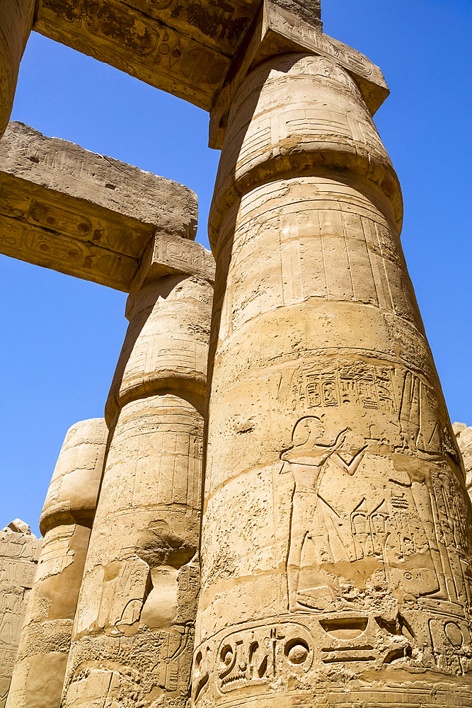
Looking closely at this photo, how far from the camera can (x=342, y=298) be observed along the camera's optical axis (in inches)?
126

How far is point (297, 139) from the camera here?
3.95 m

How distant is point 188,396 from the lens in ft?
21.1

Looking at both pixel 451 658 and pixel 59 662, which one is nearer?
pixel 451 658

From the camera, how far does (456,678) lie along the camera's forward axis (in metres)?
2.19

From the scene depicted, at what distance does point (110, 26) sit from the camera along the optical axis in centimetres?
578

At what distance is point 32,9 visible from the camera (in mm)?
5008

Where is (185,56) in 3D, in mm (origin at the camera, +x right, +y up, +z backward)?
(-474, 2767, -5840)

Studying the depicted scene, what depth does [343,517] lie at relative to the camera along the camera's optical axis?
248 cm

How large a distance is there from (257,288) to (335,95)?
1.86 m

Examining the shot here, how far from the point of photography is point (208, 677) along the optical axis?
2.49 m

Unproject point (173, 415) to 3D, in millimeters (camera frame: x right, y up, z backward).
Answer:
(-613, -603, -6184)

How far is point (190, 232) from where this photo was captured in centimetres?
757

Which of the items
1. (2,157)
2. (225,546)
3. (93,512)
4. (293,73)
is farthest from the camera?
(93,512)

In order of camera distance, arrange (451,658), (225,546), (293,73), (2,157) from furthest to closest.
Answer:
(2,157) > (293,73) > (225,546) > (451,658)

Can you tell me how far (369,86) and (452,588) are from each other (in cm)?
419

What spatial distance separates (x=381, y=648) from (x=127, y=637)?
3305 mm

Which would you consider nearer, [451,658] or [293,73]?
[451,658]

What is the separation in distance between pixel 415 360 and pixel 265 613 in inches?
57.5

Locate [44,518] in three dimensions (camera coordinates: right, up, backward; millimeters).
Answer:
(-2726, -2339, -8930)

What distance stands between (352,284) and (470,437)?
19.6ft

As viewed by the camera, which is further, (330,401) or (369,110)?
(369,110)

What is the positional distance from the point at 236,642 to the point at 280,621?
0.22 m
